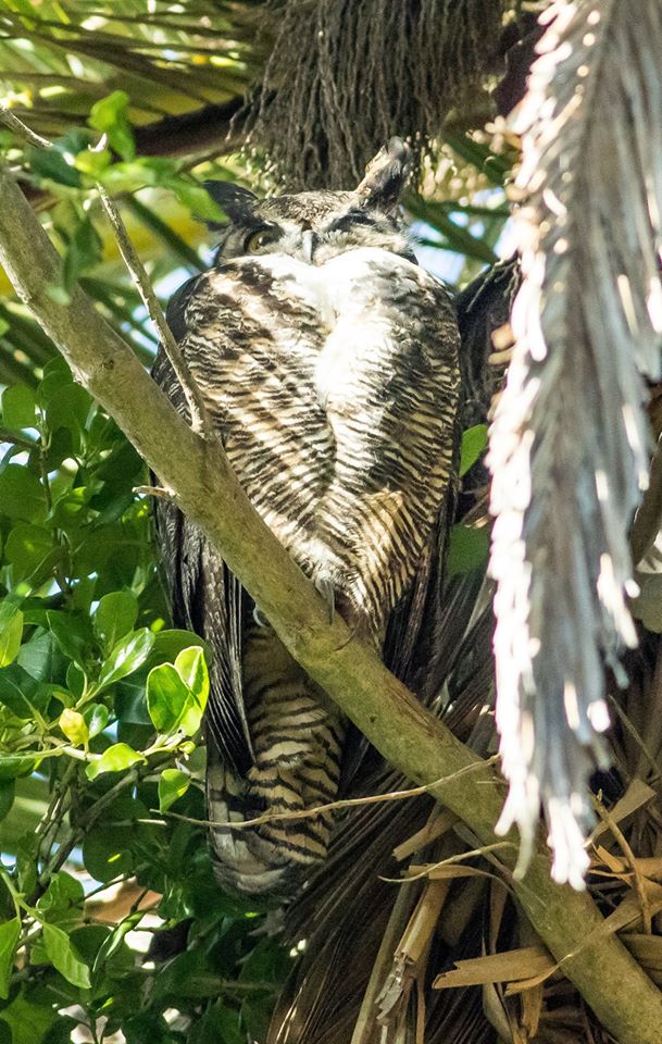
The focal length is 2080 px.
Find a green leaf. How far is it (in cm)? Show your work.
Pixel: (178, 693)
Endpoints: (167, 733), (191, 648)
Span in pixels = √((191 − 167)² + (733 − 648)²) = 88 px
Physical span ≈ 5.5 cm
Depth = focal length × physical span ÷ span in pixels = 2080 × 5.5 ÷ 88 = 130.0 cm
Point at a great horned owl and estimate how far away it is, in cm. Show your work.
Pixel: (312, 472)
Endpoints: (263, 891), (394, 140)
Span in pixels = √((394 − 263)² + (891 − 140)²) = 762 px
Physical span ≈ 54.6 cm
Depth = focal length × physical span ÷ span in pixels = 2080 × 54.6 ÷ 762 = 149.0 cm
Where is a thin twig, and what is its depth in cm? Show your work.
Pixel: (339, 804)
Endpoints: (150, 820), (496, 758)
Span in pixels = √((496 − 150)² + (820 − 758)²) = 352 px
Physical span ≈ 23.0 cm
Depth = focal length × physical span ÷ span in pixels = 2080 × 23.0 ÷ 352 = 135.9 cm
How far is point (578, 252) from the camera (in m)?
0.942
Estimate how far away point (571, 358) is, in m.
0.934
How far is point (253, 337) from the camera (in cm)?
148.8
